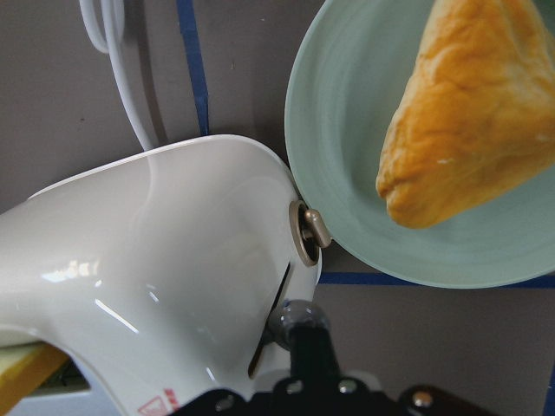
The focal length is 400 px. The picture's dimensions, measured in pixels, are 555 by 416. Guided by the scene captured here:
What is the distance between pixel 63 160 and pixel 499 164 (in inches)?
11.51

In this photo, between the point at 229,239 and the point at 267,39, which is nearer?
the point at 229,239

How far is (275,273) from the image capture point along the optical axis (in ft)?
0.60

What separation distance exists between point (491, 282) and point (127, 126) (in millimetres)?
258

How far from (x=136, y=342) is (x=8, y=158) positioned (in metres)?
0.26

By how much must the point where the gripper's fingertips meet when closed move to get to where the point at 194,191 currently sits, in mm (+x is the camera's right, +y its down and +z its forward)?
(-52, -67, 27)

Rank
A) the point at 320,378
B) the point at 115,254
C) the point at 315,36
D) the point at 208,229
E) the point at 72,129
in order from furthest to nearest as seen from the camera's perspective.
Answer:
the point at 72,129 > the point at 315,36 > the point at 208,229 > the point at 115,254 > the point at 320,378

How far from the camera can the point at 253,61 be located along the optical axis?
0.24 meters

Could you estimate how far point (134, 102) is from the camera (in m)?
0.27

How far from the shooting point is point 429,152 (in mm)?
199

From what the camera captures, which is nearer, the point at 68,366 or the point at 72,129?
the point at 68,366

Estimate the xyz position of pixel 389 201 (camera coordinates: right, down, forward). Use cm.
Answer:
(6.1, -0.2, 22.9)

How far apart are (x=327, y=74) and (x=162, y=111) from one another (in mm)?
115

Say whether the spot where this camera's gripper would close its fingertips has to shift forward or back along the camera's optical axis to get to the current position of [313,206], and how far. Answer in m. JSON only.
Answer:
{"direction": "forward", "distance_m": 0.086}

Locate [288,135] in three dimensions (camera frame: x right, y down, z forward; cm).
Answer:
(0.3, -4.0, 23.1)

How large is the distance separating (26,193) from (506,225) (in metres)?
0.36

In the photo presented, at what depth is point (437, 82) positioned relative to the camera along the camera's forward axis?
186 mm

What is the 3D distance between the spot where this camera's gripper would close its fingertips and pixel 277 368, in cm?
1.4

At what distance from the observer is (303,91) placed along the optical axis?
0.737ft

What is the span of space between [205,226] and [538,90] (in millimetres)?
158

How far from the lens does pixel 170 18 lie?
243mm

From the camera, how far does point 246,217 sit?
0.613 feet

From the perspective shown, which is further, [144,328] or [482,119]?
[482,119]

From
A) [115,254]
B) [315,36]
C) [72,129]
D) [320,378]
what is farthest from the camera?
[72,129]

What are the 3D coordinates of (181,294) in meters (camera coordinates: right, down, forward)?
(-0.034, 0.030, 0.136)

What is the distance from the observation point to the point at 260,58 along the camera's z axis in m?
0.24

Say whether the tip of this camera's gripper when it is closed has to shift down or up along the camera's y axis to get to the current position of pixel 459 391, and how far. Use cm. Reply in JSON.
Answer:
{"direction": "down", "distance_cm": 8.8}
